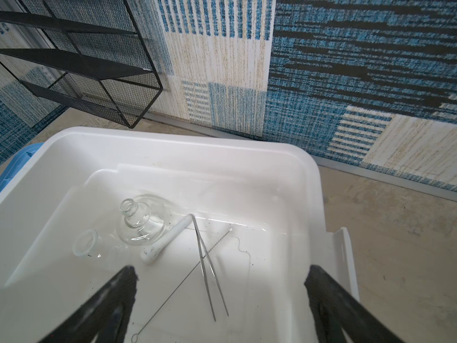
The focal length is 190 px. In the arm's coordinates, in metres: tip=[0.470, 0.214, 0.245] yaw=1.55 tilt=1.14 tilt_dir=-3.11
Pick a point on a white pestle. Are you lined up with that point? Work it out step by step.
White pestle: pixel (151, 250)
Where the gripper would land, going straight down: (235, 313)
Offset right in the picture ~ -0.130 m
Offset up in the picture ~ 0.077 m
Picture right, in the arm's axes = (cos(yaw), sin(yaw)) = (cos(1.55), sin(1.55)) = (0.021, 1.000)
Picture up, in the arm's axes = (-sin(yaw), cos(yaw)) = (-1.000, 0.021)
Move = offset right * picture right + offset up * picture up = -0.130 * (0.021, 1.000) + 0.077 * (-1.000, 0.021) = (-0.080, -0.128) m
Goal = tip + move = (0.470, 0.214) + (-0.080, -0.128) = (0.390, 0.086) m
Length of the move = sqrt((-0.080)**2 + (-0.128)**2) = 0.151 m
Lined up (within 0.02 m)? 0.151 >= 0.02, so no
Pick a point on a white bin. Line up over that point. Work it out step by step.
White bin: pixel (246, 185)
Where the gripper would land, going straight down: (235, 313)
Offset right in the picture ~ 0.024 m
Offset up in the picture ~ 0.117 m
Picture right, in the arm's axes = (cos(yaw), sin(yaw)) = (cos(1.55), sin(1.55)) = (0.021, 1.000)
Picture up, in the arm's axes = (-sin(yaw), cos(yaw)) = (-1.000, 0.021)
Move = offset right * picture right + offset up * picture up = 0.024 * (0.021, 1.000) + 0.117 * (-1.000, 0.021) = (-0.116, 0.026) m
Goal = tip + move = (0.470, 0.214) + (-0.116, 0.026) = (0.354, 0.240) m
Length of the move = sqrt((-0.116)**2 + 0.026**2) = 0.119 m
Lined up already (within 0.02 m)? 0.119 >= 0.02, so no
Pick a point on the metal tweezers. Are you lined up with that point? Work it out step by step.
Metal tweezers: pixel (199, 237)
Where the gripper would land, going straight down: (235, 313)
Offset right in the picture ~ -0.057 m
Offset up in the picture ~ 0.099 m
Picture right, in the arm's axes = (cos(yaw), sin(yaw)) = (cos(1.55), sin(1.55)) = (0.021, 1.000)
Picture up, in the arm's axes = (-sin(yaw), cos(yaw)) = (-1.000, 0.021)
Move = offset right * picture right + offset up * picture up = -0.057 * (0.021, 1.000) + 0.099 * (-1.000, 0.021) = (-0.100, -0.055) m
Goal = tip + move = (0.470, 0.214) + (-0.100, -0.055) = (0.370, 0.159) m
Length of the move = sqrt((-0.100)**2 + (-0.055)**2) = 0.114 m
Lined up (within 0.02 m)? 0.114 >= 0.02, so no
